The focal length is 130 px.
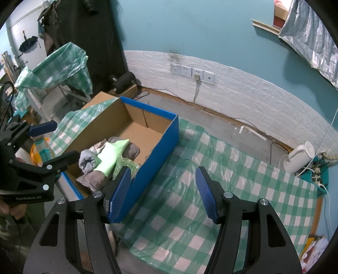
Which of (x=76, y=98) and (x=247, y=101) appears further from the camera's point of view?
(x=76, y=98)

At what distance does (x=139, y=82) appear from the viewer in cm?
119.8

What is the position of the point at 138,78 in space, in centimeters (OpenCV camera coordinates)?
(-23.8, -56.5, 115.4)

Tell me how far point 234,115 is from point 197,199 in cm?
76.9

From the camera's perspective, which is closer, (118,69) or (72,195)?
(72,195)

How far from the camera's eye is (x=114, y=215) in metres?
0.068

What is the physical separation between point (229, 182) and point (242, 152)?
0.331 ft

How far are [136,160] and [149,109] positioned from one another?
157mm

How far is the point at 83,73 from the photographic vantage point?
23.79 inches

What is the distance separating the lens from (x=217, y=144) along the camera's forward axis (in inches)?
14.58

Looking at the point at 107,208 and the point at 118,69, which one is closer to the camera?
the point at 107,208

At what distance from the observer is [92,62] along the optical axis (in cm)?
79.8

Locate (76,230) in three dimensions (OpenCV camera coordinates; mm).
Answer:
(-58, 63, 55)

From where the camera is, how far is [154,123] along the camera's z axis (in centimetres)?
41.3

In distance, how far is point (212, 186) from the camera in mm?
85

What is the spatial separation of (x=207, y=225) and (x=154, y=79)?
1.091 metres

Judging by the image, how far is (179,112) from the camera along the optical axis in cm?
100.5
